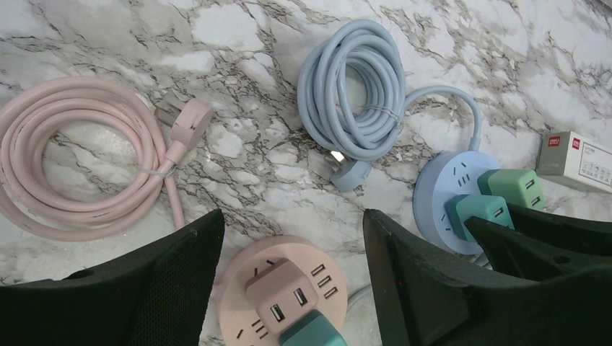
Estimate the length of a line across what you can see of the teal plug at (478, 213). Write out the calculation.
Real span: about 5.3 cm
Edges: (451, 223), (506, 205)
Span in the image = sqrt((506 - 451)^2 + (223 - 205)^2) = 58 px
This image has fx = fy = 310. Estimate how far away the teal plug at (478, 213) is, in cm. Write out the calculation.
Distance from the camera = focal length * real span / span in the image = 310 * 5.3 / 58 = 28.3 cm
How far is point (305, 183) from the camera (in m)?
0.288
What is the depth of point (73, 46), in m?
0.224
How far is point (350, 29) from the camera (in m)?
0.239
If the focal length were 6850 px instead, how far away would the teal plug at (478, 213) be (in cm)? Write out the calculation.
Distance from the camera = focal length * real span / span in the image = 6850 * 5.3 / 58 = 625.9 cm
